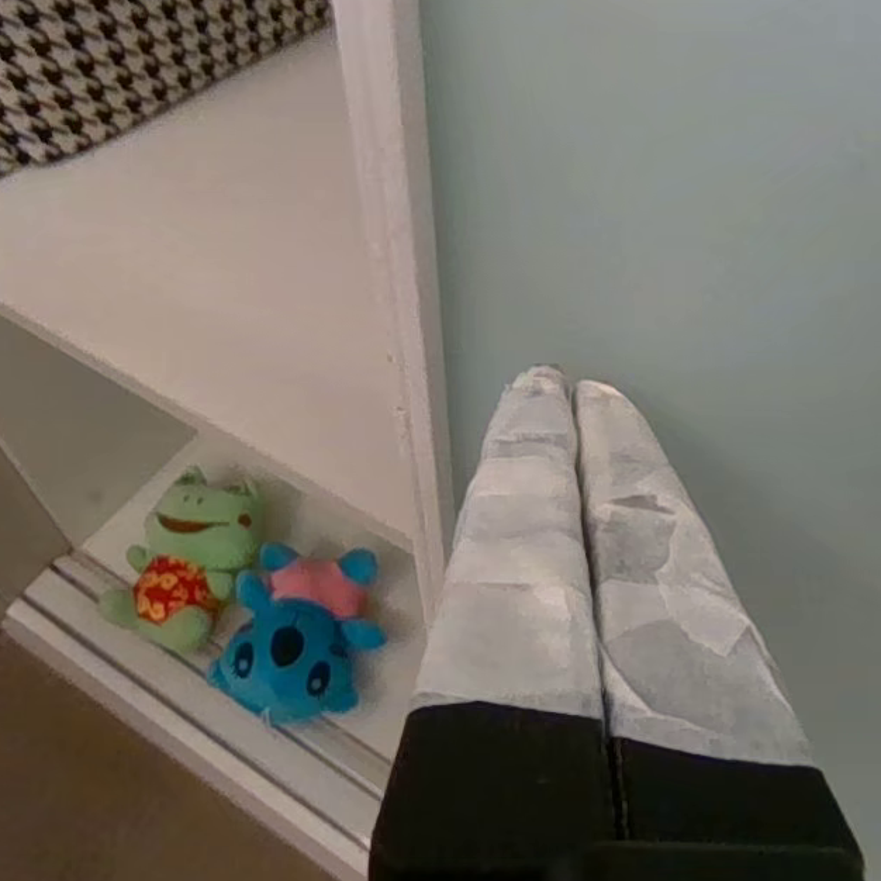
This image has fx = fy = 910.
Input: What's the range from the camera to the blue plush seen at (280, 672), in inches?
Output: 32.5 inches
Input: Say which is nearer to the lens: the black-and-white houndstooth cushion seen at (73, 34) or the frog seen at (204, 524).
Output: the black-and-white houndstooth cushion
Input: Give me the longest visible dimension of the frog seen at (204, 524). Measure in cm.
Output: 17.9 centimeters
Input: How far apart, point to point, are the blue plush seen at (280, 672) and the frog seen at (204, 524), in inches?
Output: 7.3 inches
